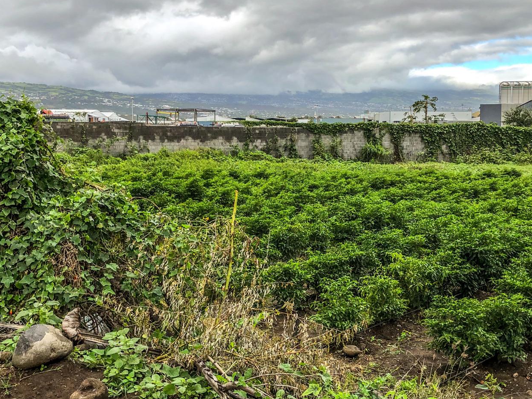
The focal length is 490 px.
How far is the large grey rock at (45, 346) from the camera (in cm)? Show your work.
Edges: (11, 362), (72, 342)
True size ~ 41.7 cm
Apparent size = sqrt((72 - 11)**2 + (362 - 342)**2) = 64 px
Depth = focal length * true size / apparent size = 490 * 41.7 / 64 = 319.3 cm
